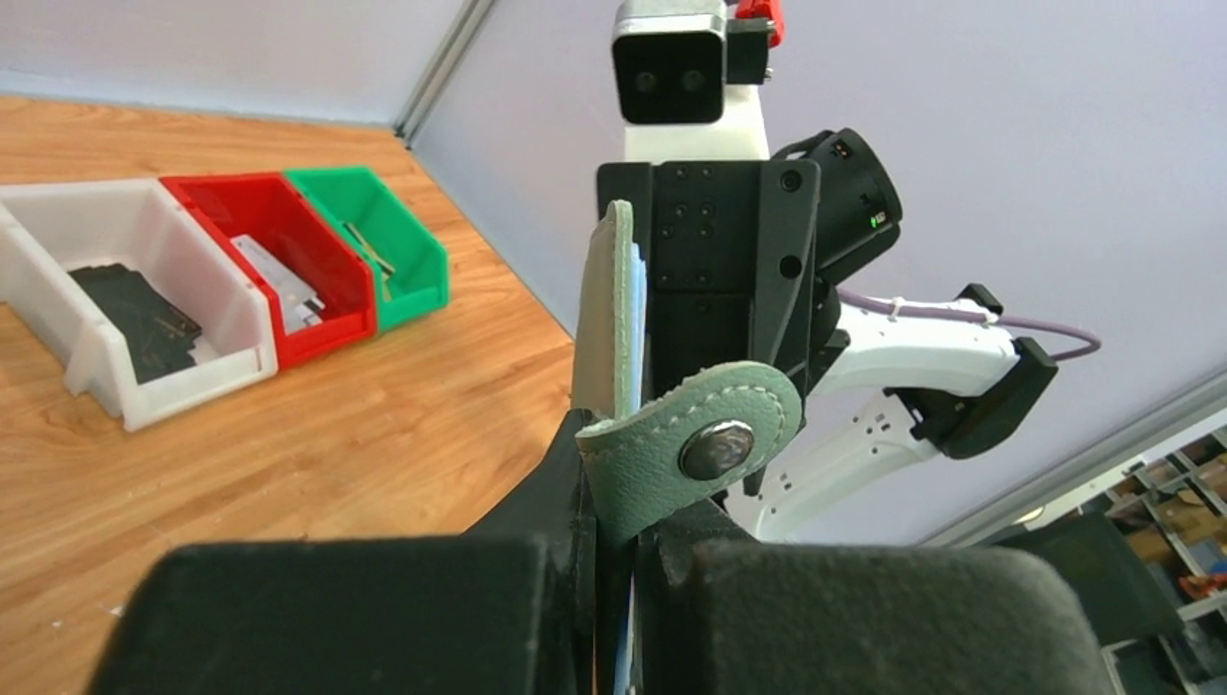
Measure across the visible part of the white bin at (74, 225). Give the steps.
Actual size: about 18.7 cm
Edge pixels: (45, 184), (209, 399)
Size in pixels = sqrt((209 - 45)^2 + (399 - 184)^2) = 270 px
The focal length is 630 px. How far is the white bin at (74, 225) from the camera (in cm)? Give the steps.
Distance = focal length * actual size / size in pixels = 630 * 18.7 / 270 = 43.6 cm
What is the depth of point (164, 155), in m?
0.64
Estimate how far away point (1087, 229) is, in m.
0.70
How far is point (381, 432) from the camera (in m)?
0.59
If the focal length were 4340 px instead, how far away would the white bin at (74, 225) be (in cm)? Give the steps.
Distance = focal length * actual size / size in pixels = 4340 * 18.7 / 270 = 300.6 cm
